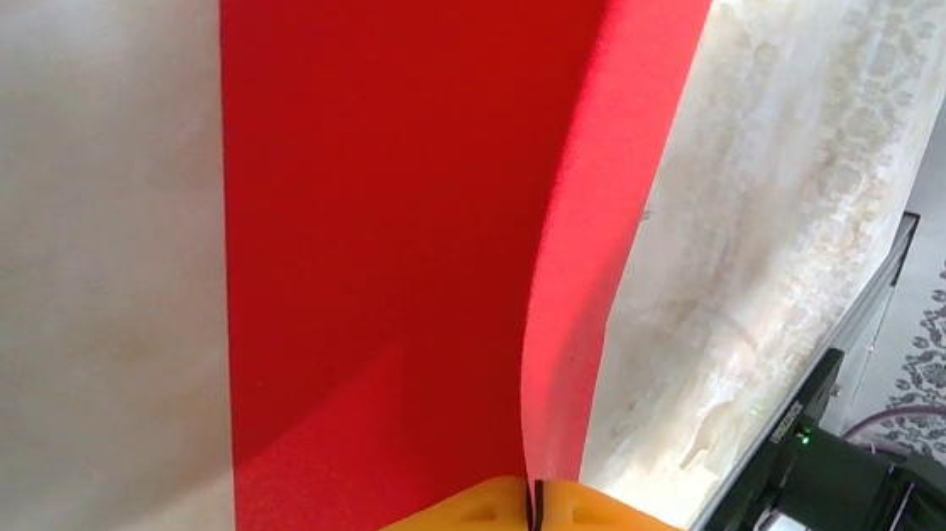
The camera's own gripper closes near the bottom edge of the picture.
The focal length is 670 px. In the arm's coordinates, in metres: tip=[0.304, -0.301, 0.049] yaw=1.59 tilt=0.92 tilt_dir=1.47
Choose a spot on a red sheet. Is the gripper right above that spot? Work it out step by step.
Red sheet: pixel (461, 39)
Where the gripper would land: (410, 434)
Error right in the image ≈ 0.017 m
Error up in the image ≈ 0.059 m
Image right, in the arm's axes = (cos(yaw), sin(yaw)) = (cos(1.59), sin(1.59)) = (-0.019, 1.000)
Image up, in the arm's axes = (-sin(yaw), cos(yaw)) = (-1.000, -0.019)
Move = error right * image right + error up * image up = 0.017 * (-0.019, 1.000) + 0.059 * (-1.000, -0.019) = (-0.059, 0.016) m
Target = tip + move = (0.304, -0.301) + (-0.059, 0.016) = (0.245, -0.285) m
Distance to move = sqrt((-0.059)^2 + 0.016^2) = 0.061 m
Lined up (within 0.02 m)? 0.061 >= 0.02, so no
